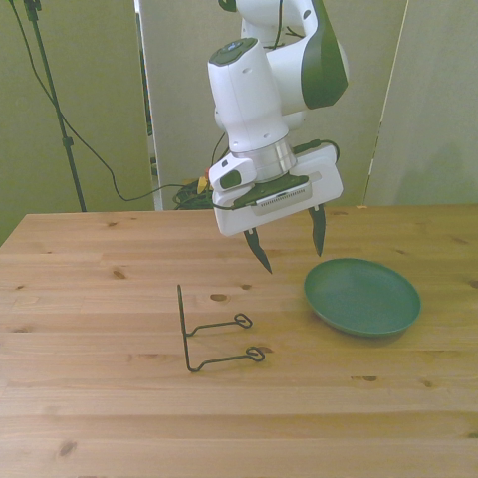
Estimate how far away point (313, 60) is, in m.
0.524
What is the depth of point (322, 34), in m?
0.532
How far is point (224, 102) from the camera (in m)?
0.512
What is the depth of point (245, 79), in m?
0.489
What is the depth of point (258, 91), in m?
0.496
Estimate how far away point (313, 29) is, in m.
0.564
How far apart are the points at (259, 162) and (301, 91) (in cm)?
11.9
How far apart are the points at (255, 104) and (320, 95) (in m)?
0.109
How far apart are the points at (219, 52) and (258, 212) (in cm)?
23.3
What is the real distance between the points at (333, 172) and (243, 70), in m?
0.204
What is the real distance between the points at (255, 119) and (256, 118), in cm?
0.3
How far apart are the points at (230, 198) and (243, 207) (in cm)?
2.6
